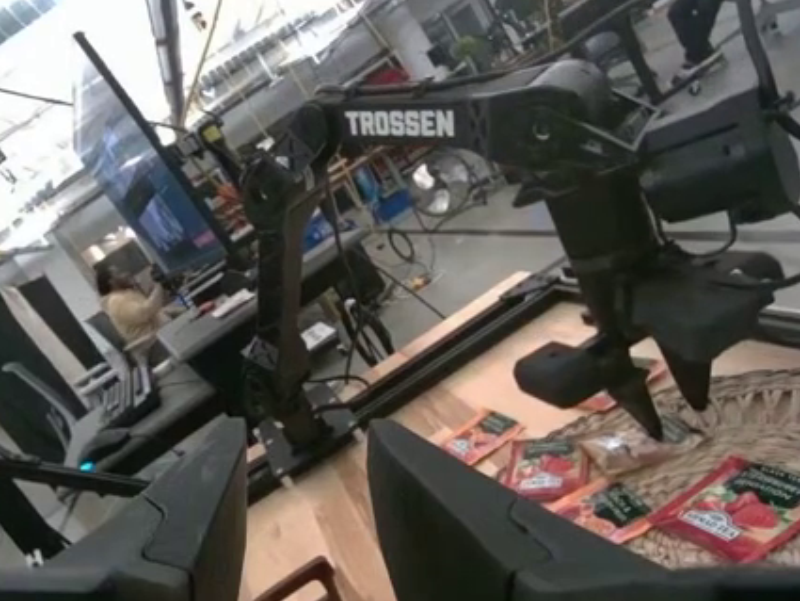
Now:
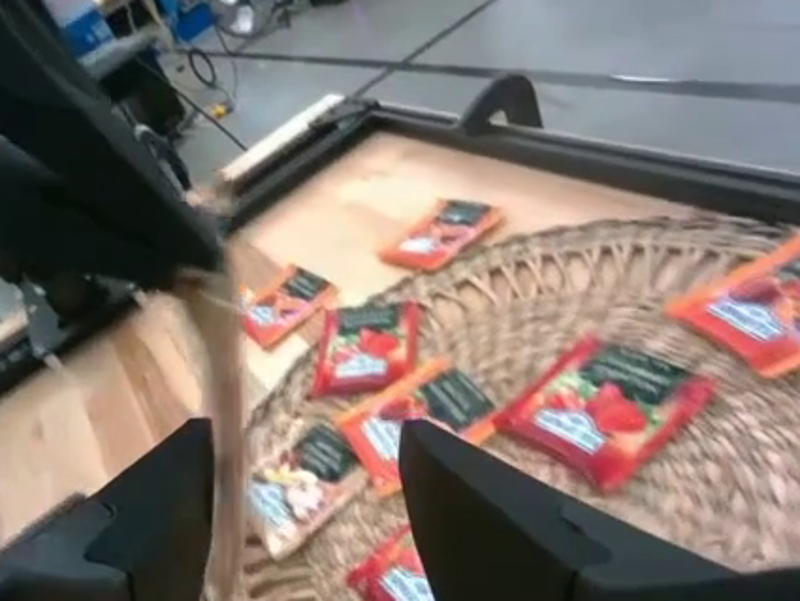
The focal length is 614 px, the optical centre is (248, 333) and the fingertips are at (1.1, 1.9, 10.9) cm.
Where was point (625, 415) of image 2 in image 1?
[760, 514]
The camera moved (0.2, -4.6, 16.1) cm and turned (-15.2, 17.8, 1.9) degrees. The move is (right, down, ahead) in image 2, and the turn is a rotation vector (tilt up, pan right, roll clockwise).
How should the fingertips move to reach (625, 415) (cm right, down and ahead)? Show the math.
In image 1: (760, 514)
Lens distortion: small
With the camera's turn undone = (760, 514) rotated by (15.2, -17.8, -1.9) degrees = (487, 319)
Shift in x = 487 - 625 = -138 px
Pixels from centre = 487 - 248 = 239 px
Depth = (focal length * move right - pixels from centre * move ahead) / shift = (614 * 0.2 - 239 * 16.1) / (-138) = (122.8 - 3847.9) / (-138) = -3725.1 / (-138) = 27.0 cm
Right of the camera ~ 16.8 cm
Down from the camera ~ 3.6 cm
From the fingertips = (right, down, depth) - fingertips = (16.8, 3.6, 27.0) - (1.1, 1.9, 10.9) = (15.7, 1.7, 16.1) cm
Between the fingers? no
